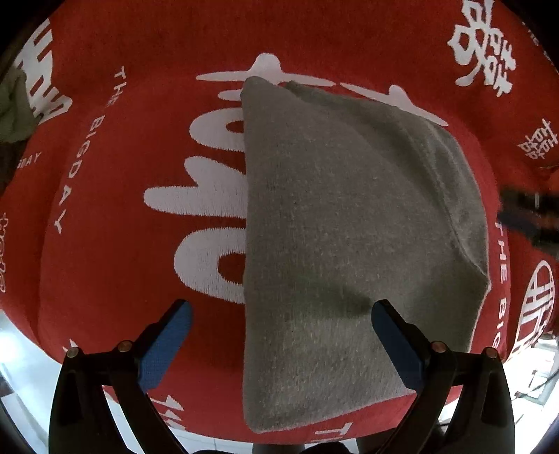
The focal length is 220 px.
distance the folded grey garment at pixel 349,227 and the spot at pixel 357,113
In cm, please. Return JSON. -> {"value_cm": 12.0}
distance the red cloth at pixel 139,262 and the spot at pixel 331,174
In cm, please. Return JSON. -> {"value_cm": 17.9}
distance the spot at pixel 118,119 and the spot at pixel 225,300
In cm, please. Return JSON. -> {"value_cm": 28.6}
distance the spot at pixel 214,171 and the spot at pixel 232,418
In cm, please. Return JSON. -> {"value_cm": 23.3}
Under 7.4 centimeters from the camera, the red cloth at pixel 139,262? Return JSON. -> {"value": false}
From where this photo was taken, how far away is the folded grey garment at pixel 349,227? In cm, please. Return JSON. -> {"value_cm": 13.0}
